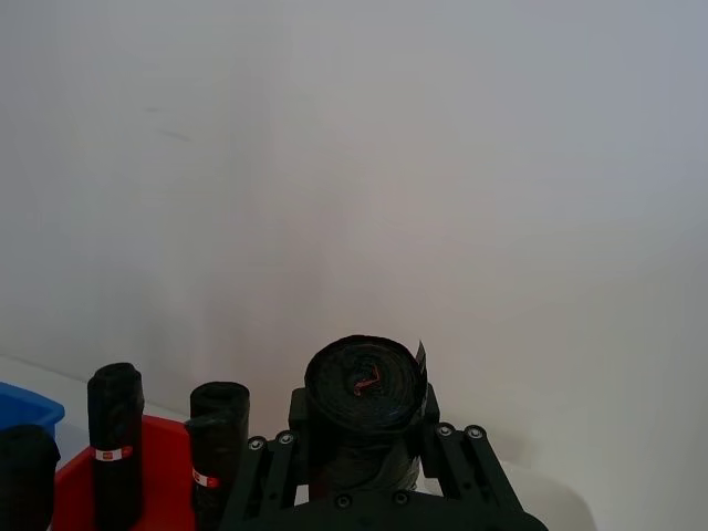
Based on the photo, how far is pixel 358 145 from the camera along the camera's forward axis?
16.83 inches

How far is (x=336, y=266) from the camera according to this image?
0.465m

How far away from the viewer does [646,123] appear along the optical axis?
0.360 meters

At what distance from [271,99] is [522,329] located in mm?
341

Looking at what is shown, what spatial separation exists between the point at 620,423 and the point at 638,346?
8.3 cm

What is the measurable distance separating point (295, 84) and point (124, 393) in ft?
1.057

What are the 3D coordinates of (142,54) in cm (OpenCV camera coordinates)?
(-22.5, -22.6, 46.1)

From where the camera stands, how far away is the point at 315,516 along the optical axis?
4.24 inches

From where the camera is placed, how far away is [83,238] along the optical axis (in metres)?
0.539

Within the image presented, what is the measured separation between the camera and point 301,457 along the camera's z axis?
0.138m

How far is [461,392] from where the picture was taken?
0.463 metres

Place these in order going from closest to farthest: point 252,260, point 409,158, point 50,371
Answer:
1. point 409,158
2. point 252,260
3. point 50,371

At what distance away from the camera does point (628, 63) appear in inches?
13.91

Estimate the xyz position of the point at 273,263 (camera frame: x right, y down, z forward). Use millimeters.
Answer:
(-87, -2, 483)

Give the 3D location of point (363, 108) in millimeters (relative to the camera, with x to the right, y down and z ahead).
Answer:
(11, -151, 418)

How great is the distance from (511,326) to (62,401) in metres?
0.558

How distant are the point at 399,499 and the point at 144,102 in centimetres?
49.8

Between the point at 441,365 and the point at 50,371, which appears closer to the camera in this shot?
the point at 441,365

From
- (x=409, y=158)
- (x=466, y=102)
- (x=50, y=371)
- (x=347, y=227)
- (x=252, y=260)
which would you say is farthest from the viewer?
(x=50, y=371)

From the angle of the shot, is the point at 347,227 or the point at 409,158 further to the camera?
the point at 347,227

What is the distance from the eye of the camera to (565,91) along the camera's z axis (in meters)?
0.370

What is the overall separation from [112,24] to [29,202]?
0.815 ft

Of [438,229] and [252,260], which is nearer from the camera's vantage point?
[438,229]
